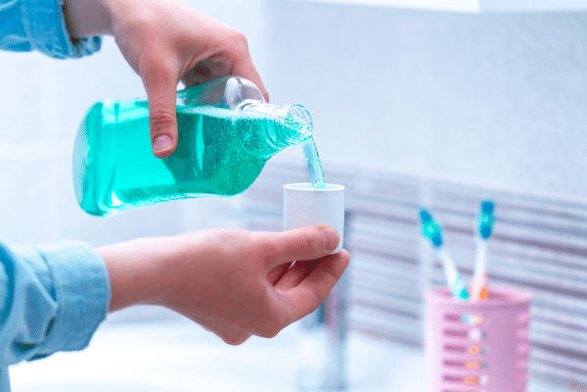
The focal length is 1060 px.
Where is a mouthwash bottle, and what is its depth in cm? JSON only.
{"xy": [199, 155], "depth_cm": 76.5}
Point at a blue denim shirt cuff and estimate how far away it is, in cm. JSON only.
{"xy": [75, 294], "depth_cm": 66.2}
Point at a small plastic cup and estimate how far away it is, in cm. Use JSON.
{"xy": [314, 207], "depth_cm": 72.3}
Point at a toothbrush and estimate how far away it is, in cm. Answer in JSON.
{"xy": [481, 252], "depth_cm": 99.5}
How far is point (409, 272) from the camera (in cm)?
116.9
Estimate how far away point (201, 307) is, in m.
0.715
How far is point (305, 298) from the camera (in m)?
0.755
